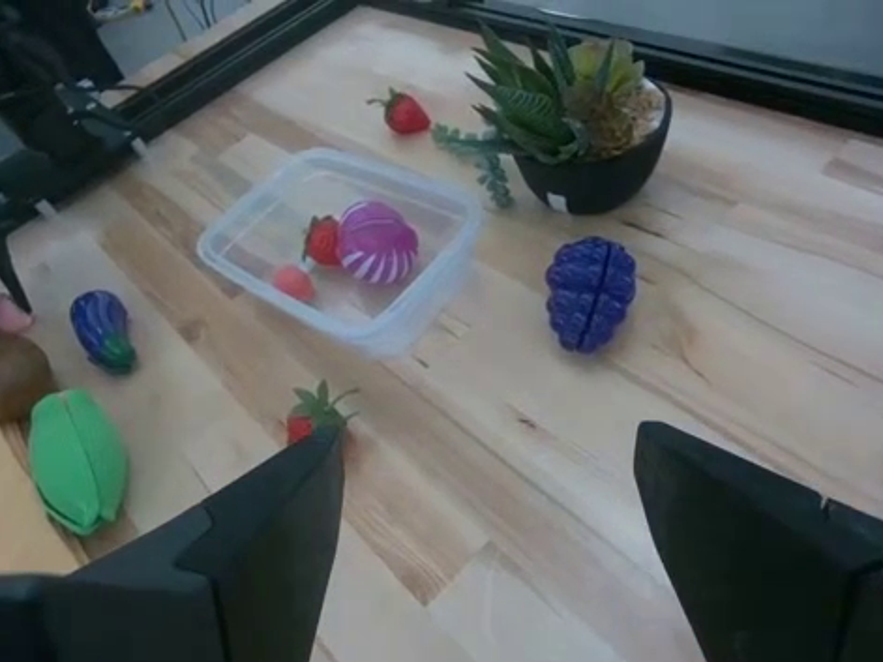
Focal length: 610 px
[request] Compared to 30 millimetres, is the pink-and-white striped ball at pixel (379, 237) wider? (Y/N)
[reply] Y
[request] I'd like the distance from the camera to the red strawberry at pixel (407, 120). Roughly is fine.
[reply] Somewhere near 51 centimetres.
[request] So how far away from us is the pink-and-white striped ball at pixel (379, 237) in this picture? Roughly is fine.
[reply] About 38 centimetres from the camera.
